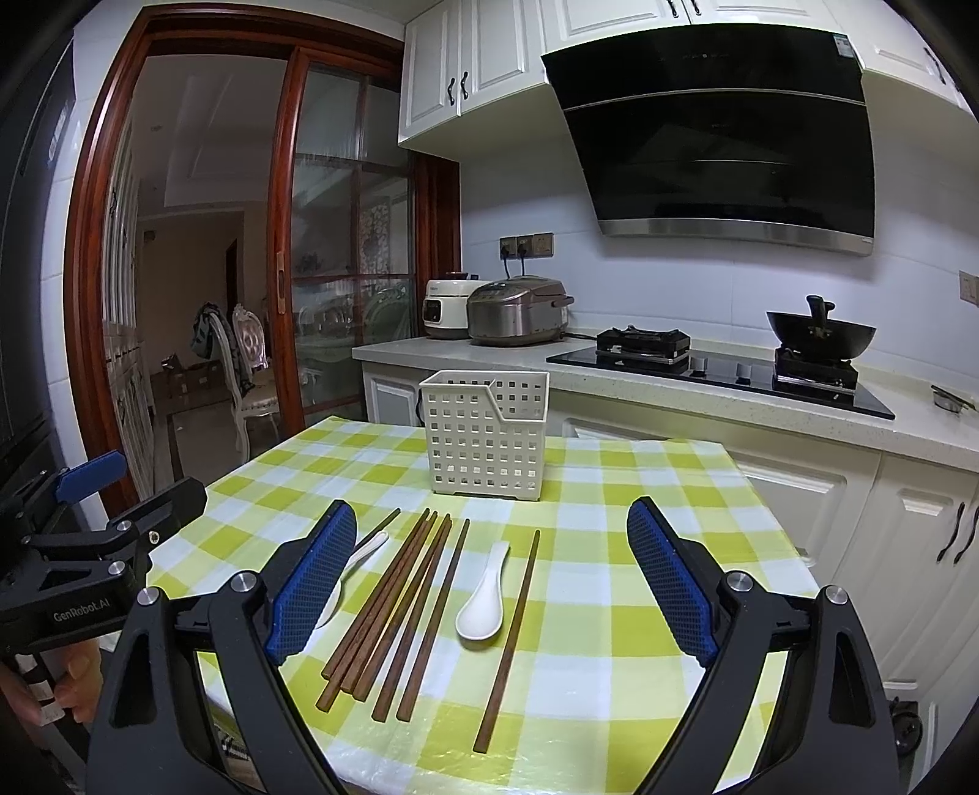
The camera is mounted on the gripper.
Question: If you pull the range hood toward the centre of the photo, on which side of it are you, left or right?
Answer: left

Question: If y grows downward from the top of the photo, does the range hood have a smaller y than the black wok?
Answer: yes

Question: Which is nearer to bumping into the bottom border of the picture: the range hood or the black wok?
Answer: the black wok

